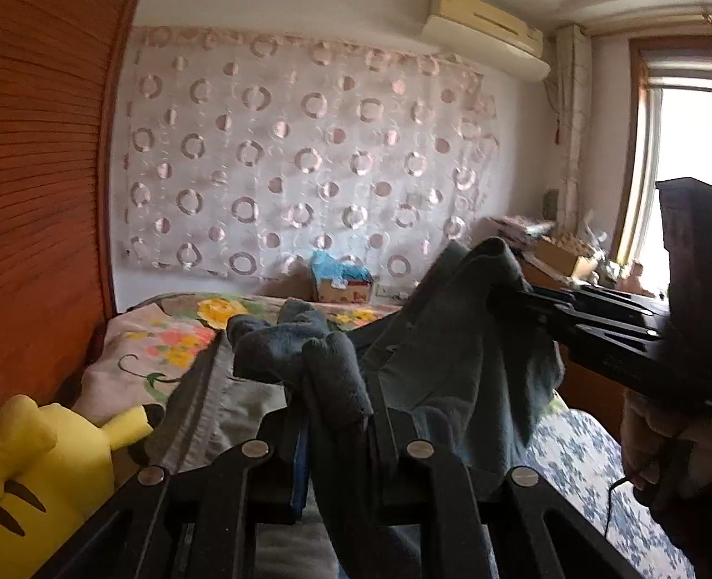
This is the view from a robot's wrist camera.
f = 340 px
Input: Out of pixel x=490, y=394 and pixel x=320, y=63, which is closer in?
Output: pixel x=490, y=394
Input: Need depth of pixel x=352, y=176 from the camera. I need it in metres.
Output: around 1.85 meters
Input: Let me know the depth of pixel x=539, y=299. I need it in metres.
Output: around 0.17 meters
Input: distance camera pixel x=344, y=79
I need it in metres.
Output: around 1.63 meters
